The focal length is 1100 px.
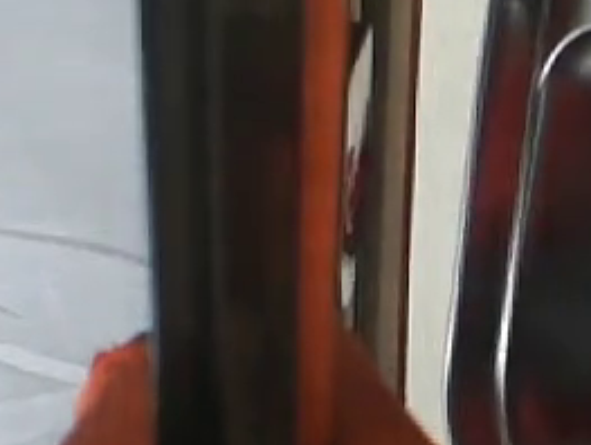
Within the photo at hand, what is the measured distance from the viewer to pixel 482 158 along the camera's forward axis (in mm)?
268

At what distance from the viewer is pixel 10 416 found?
1.894ft

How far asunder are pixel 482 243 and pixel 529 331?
25 millimetres

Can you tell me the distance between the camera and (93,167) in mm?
562

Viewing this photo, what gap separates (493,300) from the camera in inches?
10.74

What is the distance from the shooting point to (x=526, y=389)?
27.9 centimetres

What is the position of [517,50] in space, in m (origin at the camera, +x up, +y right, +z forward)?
(0.041, 0.052, 0.262)

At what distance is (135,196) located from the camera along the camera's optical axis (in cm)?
57.6

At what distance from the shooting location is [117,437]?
93 millimetres

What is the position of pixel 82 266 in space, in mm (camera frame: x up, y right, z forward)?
(-23, -111, 573)

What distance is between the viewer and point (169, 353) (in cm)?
7.6

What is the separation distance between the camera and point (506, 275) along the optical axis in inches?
10.75

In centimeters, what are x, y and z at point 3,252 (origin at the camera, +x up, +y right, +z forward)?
(-1.5, -14.7, 55.4)
